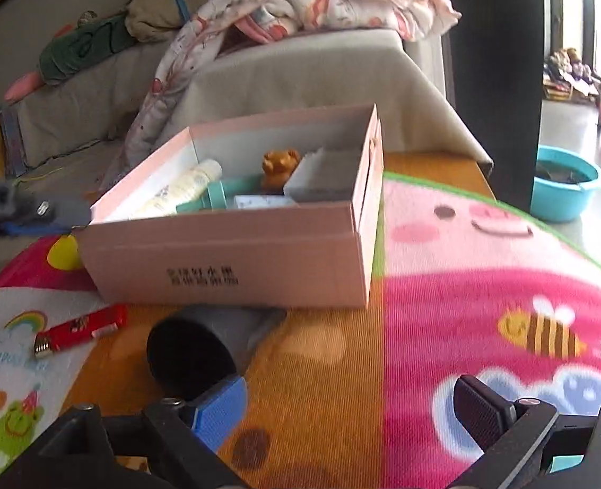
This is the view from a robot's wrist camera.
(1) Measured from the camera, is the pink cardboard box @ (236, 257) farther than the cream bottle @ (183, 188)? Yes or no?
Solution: no
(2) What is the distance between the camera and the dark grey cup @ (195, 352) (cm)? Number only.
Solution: 18.4
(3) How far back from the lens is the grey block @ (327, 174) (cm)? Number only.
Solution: 32.7
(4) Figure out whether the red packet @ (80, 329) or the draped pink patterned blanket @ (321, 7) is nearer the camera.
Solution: red packet
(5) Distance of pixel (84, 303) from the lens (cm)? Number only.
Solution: 28.4
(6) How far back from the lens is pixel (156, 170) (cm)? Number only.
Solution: 34.0
